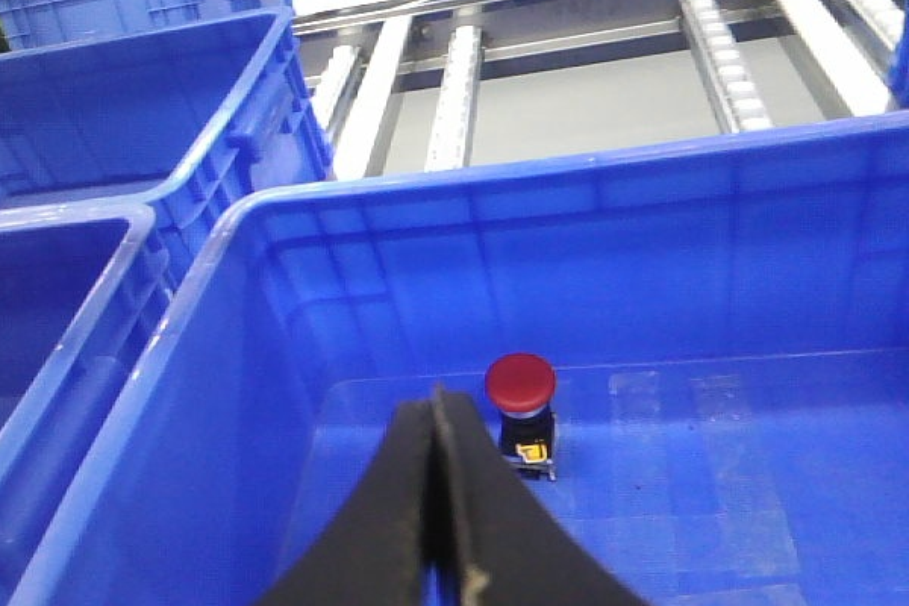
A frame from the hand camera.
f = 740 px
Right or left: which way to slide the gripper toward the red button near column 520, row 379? It's right for the red button near column 520, row 379.
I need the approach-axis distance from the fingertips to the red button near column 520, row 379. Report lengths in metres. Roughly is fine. 0.26 m.
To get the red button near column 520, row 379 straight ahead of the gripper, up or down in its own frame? Move down.
